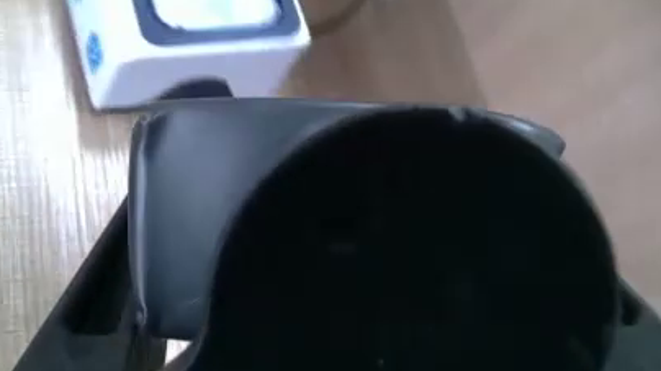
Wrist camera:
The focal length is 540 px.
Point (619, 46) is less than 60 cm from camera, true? Yes.
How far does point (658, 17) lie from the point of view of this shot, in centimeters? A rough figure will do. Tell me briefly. The distance between the lens and point (658, 17) is 39 cm.
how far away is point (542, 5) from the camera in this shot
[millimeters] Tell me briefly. Point (542, 5) sits 454 mm from the camera.
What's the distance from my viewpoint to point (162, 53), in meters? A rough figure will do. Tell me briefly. Point (162, 53) lies at roughly 0.26 m from the camera.
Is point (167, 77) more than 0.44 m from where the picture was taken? No.
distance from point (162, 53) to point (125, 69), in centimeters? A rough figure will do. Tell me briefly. As the crow flies, point (162, 53) to point (125, 69) is 2 cm.
